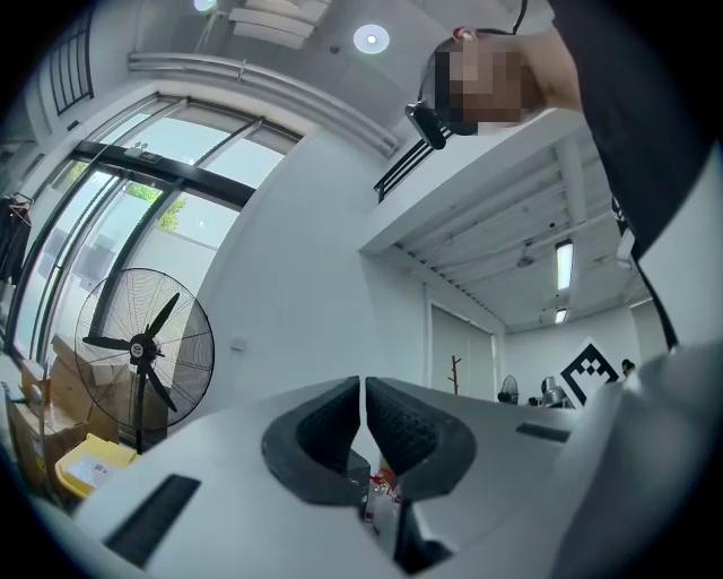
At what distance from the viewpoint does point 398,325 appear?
2.127 metres

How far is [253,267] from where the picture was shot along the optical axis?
1.351m

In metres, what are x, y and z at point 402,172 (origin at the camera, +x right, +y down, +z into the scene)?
(0.648, -1.870, 2.365)

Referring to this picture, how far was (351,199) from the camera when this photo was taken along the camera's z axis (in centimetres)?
231.1

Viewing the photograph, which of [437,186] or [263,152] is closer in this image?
[437,186]

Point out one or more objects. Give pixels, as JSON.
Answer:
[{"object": "standing fan", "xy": [146, 350]}]

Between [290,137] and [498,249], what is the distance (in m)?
4.324

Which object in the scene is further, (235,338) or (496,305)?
(496,305)

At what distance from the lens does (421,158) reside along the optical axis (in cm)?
202.2

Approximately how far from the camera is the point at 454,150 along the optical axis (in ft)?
3.447

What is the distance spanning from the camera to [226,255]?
1231 mm

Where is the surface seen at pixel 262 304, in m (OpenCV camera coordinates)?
(-0.839, 0.128, 1.318)

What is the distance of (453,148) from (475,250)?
1.559 meters

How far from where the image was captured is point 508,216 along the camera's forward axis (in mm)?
1549

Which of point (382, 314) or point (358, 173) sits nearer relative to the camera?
point (382, 314)

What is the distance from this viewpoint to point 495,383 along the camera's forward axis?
4.002m

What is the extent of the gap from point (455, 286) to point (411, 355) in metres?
1.915

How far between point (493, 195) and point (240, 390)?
2916mm
